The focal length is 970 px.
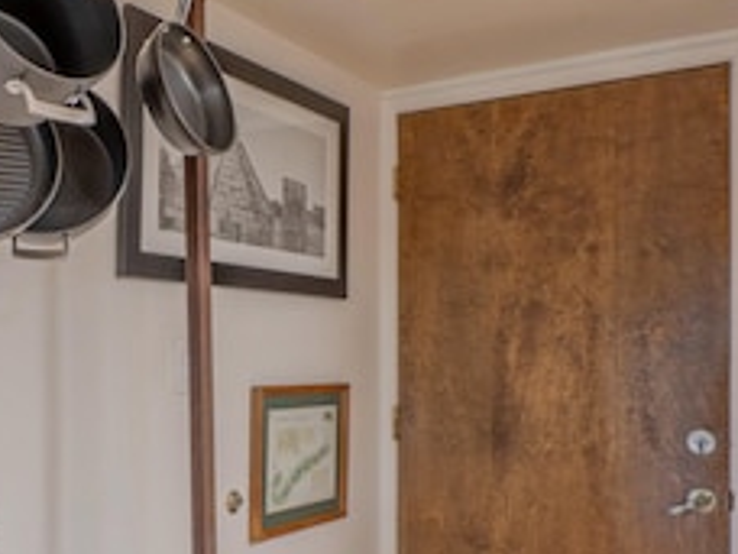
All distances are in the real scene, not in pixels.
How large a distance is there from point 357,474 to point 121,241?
51.0 inches

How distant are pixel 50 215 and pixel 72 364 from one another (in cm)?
36

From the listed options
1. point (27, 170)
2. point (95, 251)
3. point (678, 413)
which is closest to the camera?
point (27, 170)

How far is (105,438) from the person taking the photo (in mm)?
1855

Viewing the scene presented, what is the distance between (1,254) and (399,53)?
1.53 m

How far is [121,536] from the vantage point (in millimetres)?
1865

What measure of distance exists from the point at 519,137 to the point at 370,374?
0.80 m

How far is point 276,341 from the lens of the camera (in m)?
2.56

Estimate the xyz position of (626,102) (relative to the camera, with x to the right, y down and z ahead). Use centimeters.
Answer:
(66, -45, 295)

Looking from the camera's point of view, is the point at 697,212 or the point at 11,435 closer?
the point at 11,435

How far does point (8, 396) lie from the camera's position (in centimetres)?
161

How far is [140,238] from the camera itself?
6.52 feet

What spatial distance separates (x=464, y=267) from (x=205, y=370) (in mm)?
1543

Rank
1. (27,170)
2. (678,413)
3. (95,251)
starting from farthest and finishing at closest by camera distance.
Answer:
(678,413), (95,251), (27,170)

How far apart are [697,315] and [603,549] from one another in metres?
0.67

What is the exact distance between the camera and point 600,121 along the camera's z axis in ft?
9.75

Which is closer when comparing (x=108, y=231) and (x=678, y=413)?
(x=108, y=231)

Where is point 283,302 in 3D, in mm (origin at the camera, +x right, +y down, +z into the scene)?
(-236, 72, 2603)

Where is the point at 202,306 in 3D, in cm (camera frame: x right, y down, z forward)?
(-29, 5, 168)

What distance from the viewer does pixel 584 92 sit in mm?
2995

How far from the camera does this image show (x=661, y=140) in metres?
2.90

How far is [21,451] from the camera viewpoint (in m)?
1.63
